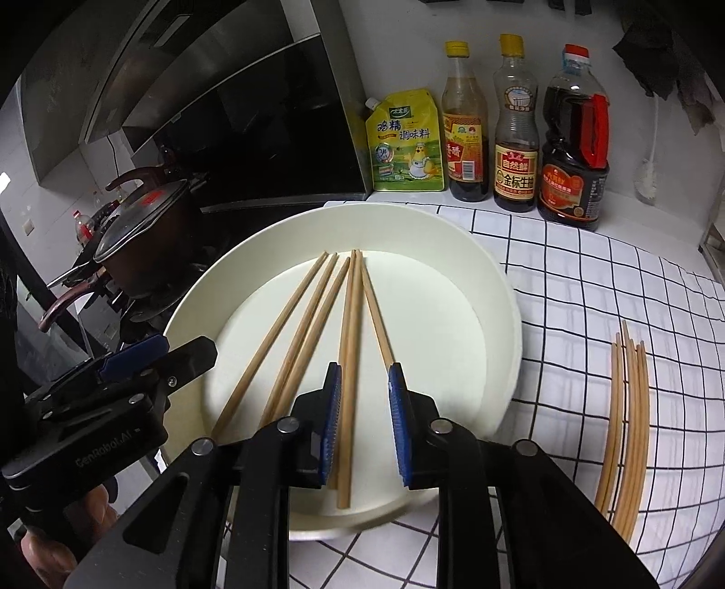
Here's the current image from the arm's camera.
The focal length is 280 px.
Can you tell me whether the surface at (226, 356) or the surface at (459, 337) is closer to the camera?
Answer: Looks like the surface at (459, 337).
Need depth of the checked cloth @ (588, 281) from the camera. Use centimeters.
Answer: Estimated at 23.5 centimetres.
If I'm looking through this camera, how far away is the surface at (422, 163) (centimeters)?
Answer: Depth: 39.2 centimetres.
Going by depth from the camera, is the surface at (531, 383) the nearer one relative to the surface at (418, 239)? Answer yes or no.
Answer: Yes.
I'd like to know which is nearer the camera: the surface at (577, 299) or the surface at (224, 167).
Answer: I'd say the surface at (577, 299).
